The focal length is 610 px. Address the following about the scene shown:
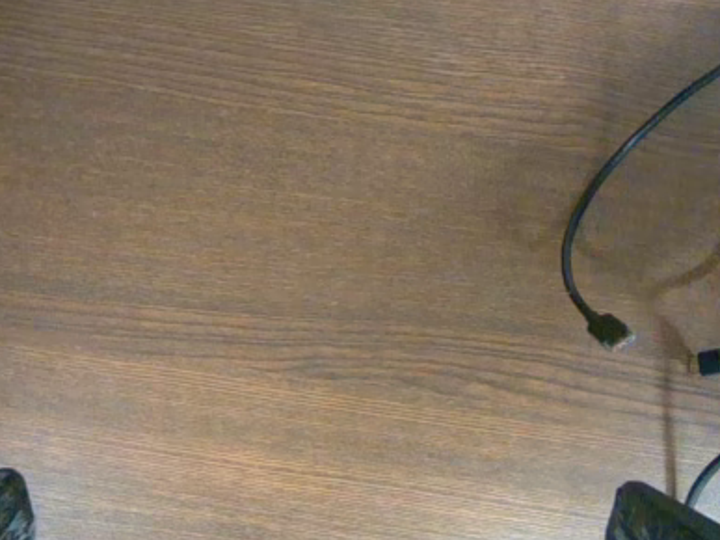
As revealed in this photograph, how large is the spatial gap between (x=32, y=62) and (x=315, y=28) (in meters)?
0.193

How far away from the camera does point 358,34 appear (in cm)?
40.9

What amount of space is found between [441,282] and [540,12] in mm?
192

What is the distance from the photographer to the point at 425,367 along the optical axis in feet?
1.283

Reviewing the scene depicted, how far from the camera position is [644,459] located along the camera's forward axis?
390 millimetres

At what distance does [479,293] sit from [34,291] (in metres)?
0.293

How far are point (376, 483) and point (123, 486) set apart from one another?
16.4cm

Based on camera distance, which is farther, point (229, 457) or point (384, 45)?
point (384, 45)

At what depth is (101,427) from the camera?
38.2 centimetres

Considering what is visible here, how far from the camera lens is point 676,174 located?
15.98 inches

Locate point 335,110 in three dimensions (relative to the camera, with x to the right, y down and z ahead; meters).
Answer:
(-0.017, -0.105, 0.405)

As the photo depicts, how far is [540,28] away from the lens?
0.412 metres

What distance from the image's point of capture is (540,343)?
394mm

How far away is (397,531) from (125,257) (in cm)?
25.1

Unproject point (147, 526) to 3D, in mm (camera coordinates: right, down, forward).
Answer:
(-138, 166, 378)

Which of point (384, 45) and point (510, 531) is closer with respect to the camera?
point (510, 531)

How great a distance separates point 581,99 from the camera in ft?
1.341

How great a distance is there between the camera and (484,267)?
39.8 centimetres

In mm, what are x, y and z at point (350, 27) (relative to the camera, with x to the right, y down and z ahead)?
(-7, -162, 410)

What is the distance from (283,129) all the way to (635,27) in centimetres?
24.3
